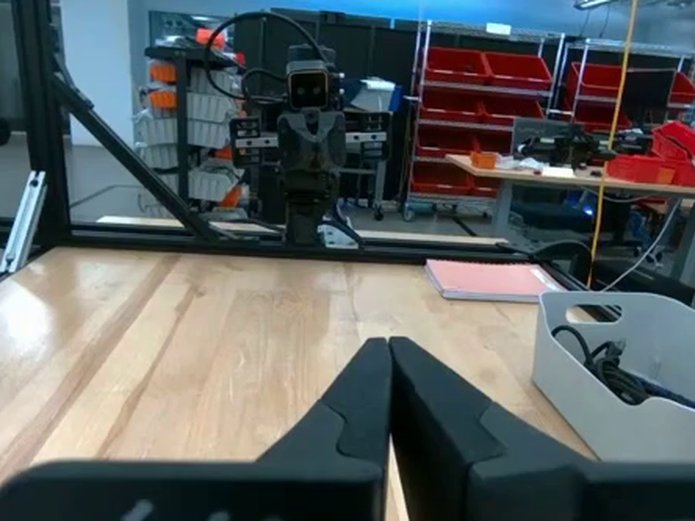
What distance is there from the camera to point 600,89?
413.3cm

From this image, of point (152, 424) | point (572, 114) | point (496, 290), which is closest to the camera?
point (152, 424)

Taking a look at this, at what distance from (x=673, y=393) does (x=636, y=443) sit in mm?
144

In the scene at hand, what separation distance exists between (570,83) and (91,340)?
462.4 cm

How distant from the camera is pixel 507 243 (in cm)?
85.0

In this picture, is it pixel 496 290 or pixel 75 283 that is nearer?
pixel 75 283

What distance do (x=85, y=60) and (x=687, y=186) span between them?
447.0 cm

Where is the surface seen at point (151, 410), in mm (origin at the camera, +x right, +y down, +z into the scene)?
(-149, 114, 379)

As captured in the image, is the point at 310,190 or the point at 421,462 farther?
the point at 310,190

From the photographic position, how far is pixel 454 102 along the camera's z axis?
4359mm

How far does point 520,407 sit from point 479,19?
479.6cm

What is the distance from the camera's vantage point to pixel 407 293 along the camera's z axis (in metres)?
0.652

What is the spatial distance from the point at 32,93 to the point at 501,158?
254.0cm

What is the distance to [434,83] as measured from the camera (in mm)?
4262

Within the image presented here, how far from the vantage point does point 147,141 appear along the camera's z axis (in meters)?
2.631

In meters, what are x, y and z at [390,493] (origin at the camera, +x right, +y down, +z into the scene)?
(0.027, 0.149, 0.322)

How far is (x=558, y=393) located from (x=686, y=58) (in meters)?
4.907

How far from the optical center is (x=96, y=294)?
0.562 meters

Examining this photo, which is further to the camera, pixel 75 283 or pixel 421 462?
pixel 75 283

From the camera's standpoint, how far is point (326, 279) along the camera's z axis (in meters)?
0.675

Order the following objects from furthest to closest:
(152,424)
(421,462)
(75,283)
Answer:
(75,283) > (152,424) > (421,462)

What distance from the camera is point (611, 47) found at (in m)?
4.267

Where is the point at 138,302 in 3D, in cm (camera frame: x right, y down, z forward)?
(-23.1, 4.7, 55.4)
